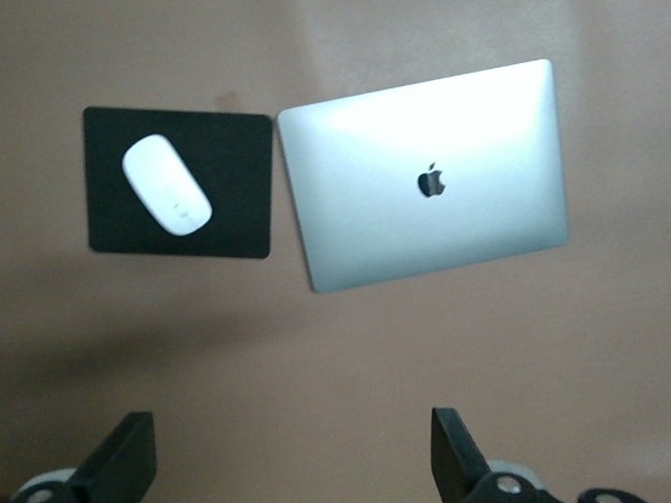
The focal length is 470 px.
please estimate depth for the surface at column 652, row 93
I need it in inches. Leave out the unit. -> 20.7
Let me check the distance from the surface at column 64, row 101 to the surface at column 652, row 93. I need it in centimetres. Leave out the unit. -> 64.7
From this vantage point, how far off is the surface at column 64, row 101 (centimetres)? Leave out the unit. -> 49.4
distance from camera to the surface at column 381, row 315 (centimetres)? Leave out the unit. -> 56.6
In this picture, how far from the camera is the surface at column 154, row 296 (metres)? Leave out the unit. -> 0.546
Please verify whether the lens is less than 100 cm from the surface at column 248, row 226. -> Yes.
